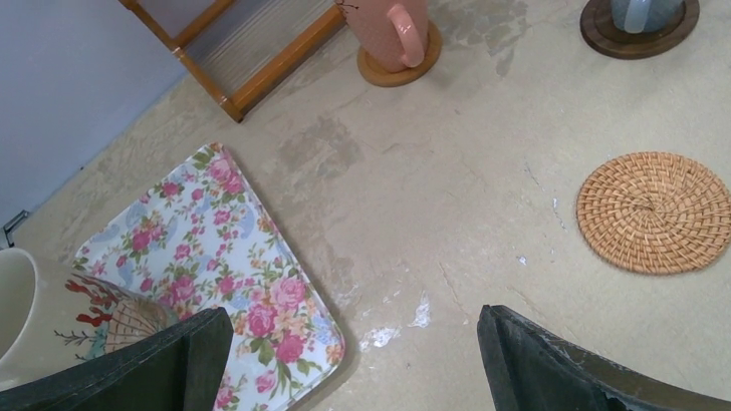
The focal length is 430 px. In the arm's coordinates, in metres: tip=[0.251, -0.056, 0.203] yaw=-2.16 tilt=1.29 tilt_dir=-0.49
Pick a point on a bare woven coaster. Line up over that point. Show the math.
Bare woven coaster: pixel (654, 208)
Spot straight below the gripper: (454, 384)
Offset right in the image ~ 0.154 m
Offset up in the image ~ 0.114 m
Image right, in the arm's axes = (cos(yaw), sin(yaw)) = (cos(-2.16), sin(-2.16)) = (-0.556, -0.831)
Image up, in the arm's axes = (-sin(yaw), cos(yaw)) = (0.831, -0.556)
Move = offset right * image right + offset up * image up = 0.154 * (-0.556, -0.831) + 0.114 * (0.831, -0.556) = (0.009, -0.191) m
New position = tip + move = (0.251, -0.056) + (0.009, -0.191) = (0.260, -0.247) m
Distance to move = sqrt(0.009**2 + (-0.191)**2) = 0.191 m
Lined up to begin with (within 0.02 m)? 0.191 >= 0.02, so no
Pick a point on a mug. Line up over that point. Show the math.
Mug: pixel (38, 318)
Spot straight below the gripper: (454, 384)
Offset right in the image ~ -0.244 m
Offset up in the image ~ 0.034 m
Image right, in the arm's axes = (cos(yaw), sin(yaw)) = (cos(-2.16), sin(-2.16)) = (-0.556, -0.831)
Image up, in the arm's axes = (-sin(yaw), cos(yaw)) = (0.831, -0.556)
Move = offset right * image right + offset up * image up = -0.244 * (-0.556, -0.831) + 0.034 * (0.831, -0.556) = (0.164, 0.184) m
New position = tip + move = (0.251, -0.056) + (0.164, 0.184) = (0.415, 0.128) m
Distance to move = sqrt(0.164**2 + 0.184**2) = 0.246 m
Lined up to begin with (within 0.02 m)? 0.246 >= 0.02, so no
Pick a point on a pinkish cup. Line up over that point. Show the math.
Pinkish cup: pixel (388, 22)
Spot straight below the gripper: (454, 384)
Offset right in the image ~ -0.018 m
Offset up in the image ~ 0.283 m
Image right, in the arm's axes = (cos(yaw), sin(yaw)) = (cos(-2.16), sin(-2.16)) = (-0.556, -0.831)
Image up, in the arm's axes = (-sin(yaw), cos(yaw)) = (0.831, -0.556)
Move = offset right * image right + offset up * image up = -0.018 * (-0.556, -0.831) + 0.283 * (0.831, -0.556) = (0.245, -0.142) m
New position = tip + move = (0.251, -0.056) + (0.245, -0.142) = (0.496, -0.198) m
Distance to move = sqrt(0.245**2 + (-0.142)**2) = 0.283 m
Lined up to begin with (within 0.02 m)? 0.283 >= 0.02, so no
